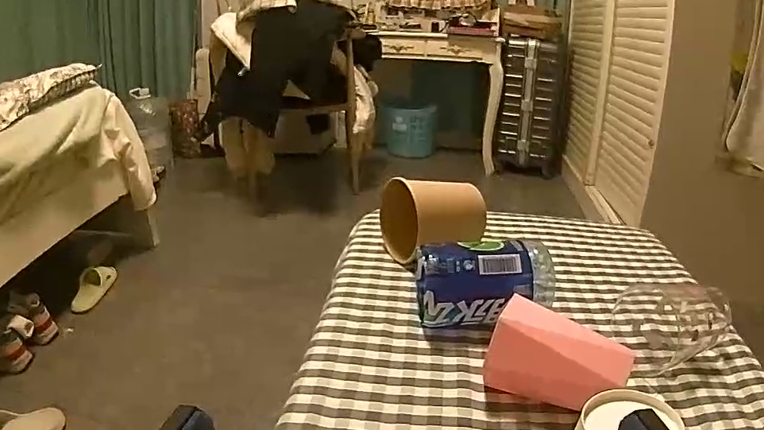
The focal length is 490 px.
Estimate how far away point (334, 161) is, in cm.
251.3
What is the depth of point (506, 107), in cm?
229.1
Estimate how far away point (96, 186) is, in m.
1.240
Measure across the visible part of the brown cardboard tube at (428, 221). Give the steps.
Physical span ≈ 11.4 cm
Opposite edges: (380, 221), (485, 221)
Span in the image = 485 - 380 = 105 px
